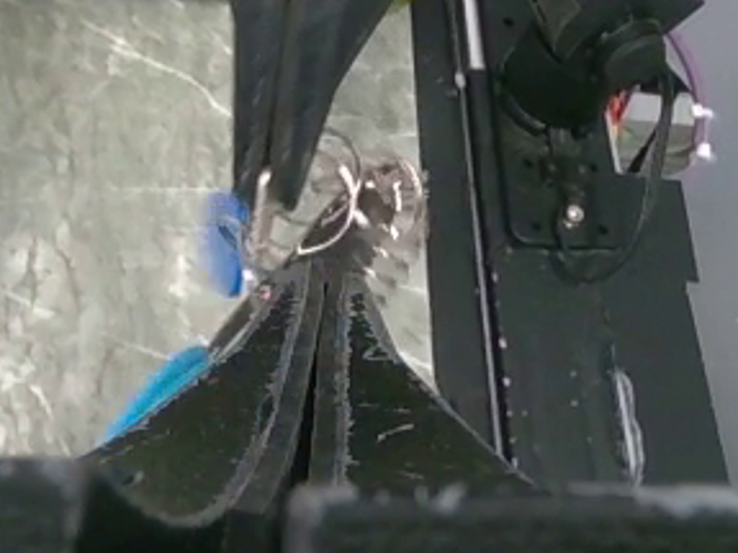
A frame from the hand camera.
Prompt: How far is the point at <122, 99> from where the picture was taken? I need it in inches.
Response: 21.4 in

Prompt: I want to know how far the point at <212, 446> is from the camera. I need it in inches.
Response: 3.4 in

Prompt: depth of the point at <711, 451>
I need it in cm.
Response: 53.1 cm

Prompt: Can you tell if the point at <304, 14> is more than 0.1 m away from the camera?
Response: yep

